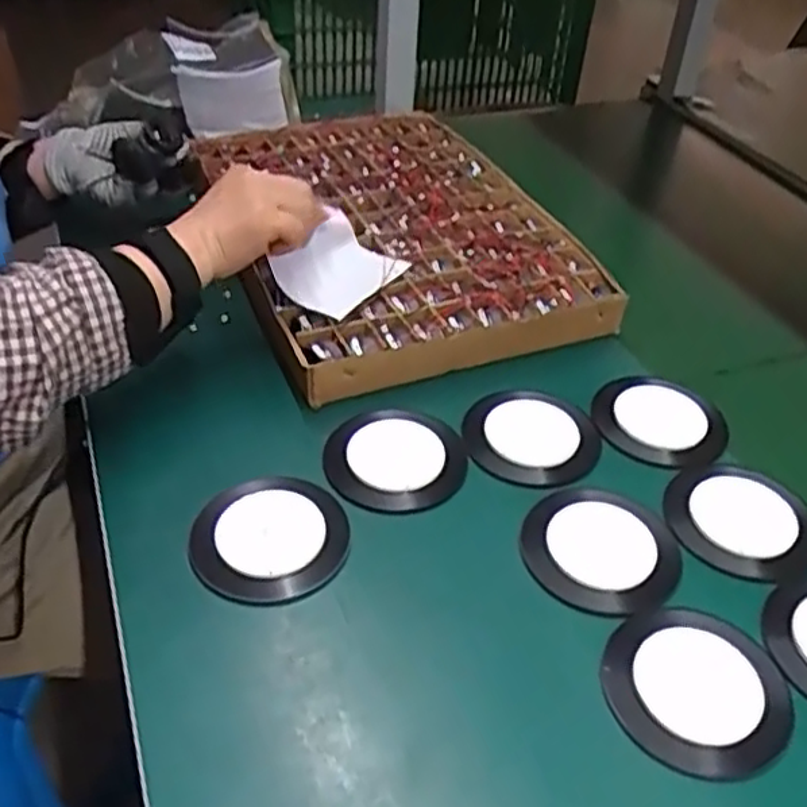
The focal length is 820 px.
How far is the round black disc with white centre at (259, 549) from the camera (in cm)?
52.5
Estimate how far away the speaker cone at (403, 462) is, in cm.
58.3
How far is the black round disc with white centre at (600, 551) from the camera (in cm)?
52.7
